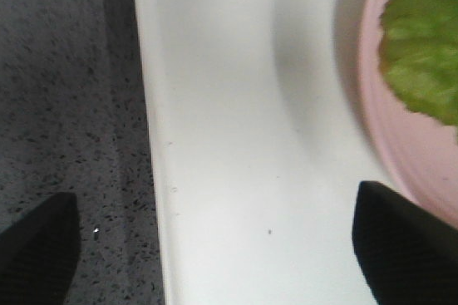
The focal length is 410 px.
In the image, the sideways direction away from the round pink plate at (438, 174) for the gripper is left.
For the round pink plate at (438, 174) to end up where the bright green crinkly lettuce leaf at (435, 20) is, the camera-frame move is 4 mm to the left, 72 mm up and 5 mm back.
